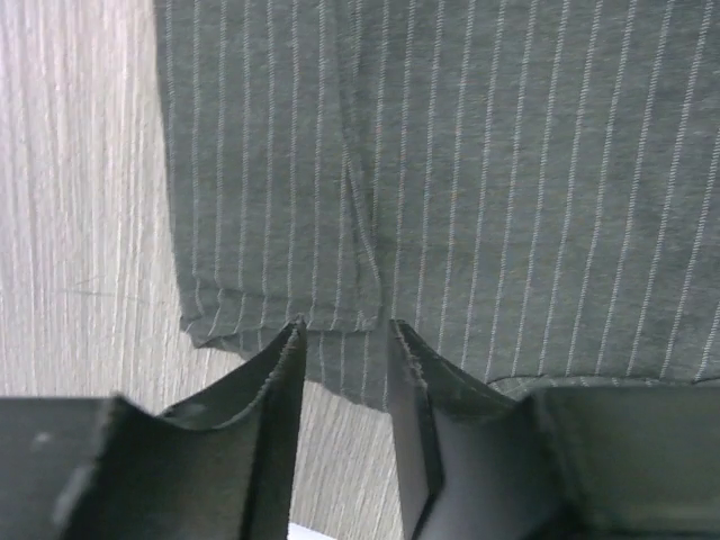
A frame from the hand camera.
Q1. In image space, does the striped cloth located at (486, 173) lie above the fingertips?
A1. Yes.

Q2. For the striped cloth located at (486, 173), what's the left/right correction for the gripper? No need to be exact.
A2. Right by 57 millimetres.

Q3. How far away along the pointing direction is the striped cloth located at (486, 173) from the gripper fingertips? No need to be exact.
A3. 69 millimetres.

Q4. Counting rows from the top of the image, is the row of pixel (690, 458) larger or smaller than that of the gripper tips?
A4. Larger.

